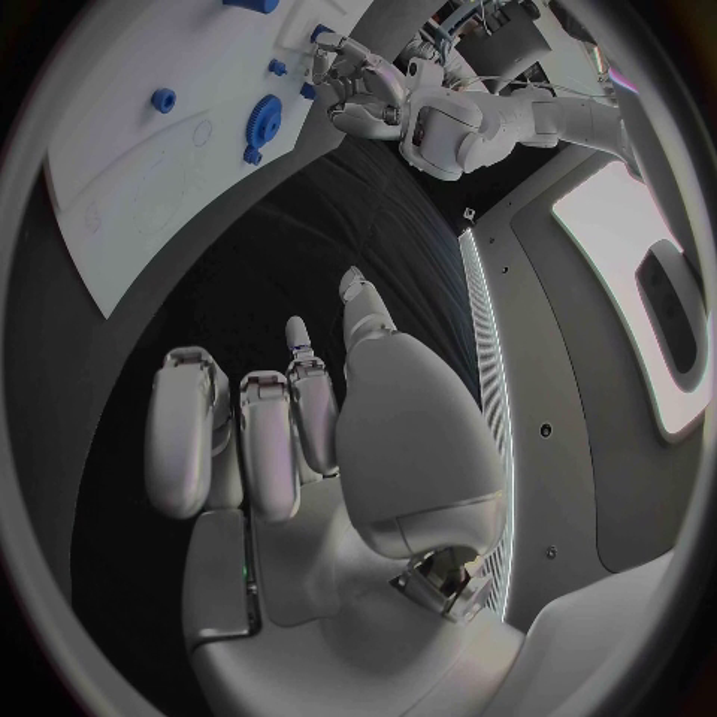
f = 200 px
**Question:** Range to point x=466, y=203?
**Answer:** Point x=466, y=203 appears at a camera distance of 225 cm.

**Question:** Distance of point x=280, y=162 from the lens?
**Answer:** From where the picture was taken, point x=280, y=162 is about 32 cm away.

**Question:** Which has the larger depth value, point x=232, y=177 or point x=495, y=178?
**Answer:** Of point x=232, y=177 and point x=495, y=178, the one with the larger depth is point x=495, y=178.

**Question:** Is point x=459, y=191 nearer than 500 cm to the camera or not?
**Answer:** Yes

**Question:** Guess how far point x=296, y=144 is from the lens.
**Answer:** The distance from the camera to point x=296, y=144 comes out to 33 cm.

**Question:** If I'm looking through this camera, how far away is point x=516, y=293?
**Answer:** The range from the camera to point x=516, y=293 is 133 cm.

